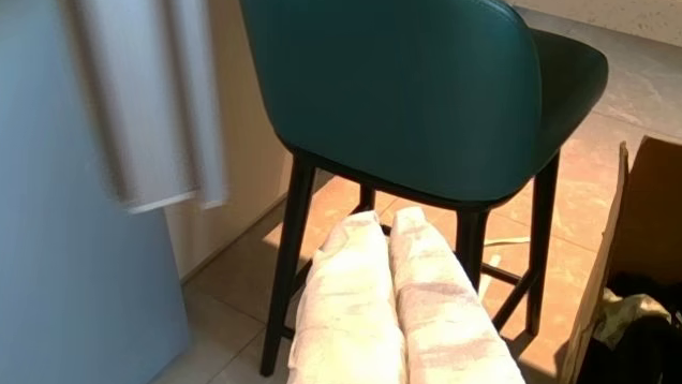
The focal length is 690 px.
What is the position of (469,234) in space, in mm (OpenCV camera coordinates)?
(172, 60, 938)

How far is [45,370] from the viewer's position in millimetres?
1038

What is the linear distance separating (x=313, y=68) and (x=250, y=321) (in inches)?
27.94

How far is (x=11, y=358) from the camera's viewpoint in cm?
97.5

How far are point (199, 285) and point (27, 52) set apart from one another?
2.419ft

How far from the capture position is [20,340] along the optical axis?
980 mm

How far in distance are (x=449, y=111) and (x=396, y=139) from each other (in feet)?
0.309

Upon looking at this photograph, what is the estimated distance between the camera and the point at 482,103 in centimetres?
75.9

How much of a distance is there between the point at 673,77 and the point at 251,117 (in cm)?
152.2

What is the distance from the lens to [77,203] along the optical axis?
0.989 m

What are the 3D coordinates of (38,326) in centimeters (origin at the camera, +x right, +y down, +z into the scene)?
(-44.9, 20.0, 99.8)

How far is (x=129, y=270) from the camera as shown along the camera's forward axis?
1.119m

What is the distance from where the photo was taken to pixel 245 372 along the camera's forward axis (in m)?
1.310

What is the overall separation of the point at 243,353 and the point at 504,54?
85.8 centimetres

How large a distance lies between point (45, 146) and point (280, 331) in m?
0.535

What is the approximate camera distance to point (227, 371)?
1.314 meters

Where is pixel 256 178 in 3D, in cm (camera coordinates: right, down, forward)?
(-18.3, -2.5, 150.8)

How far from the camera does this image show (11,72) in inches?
33.04
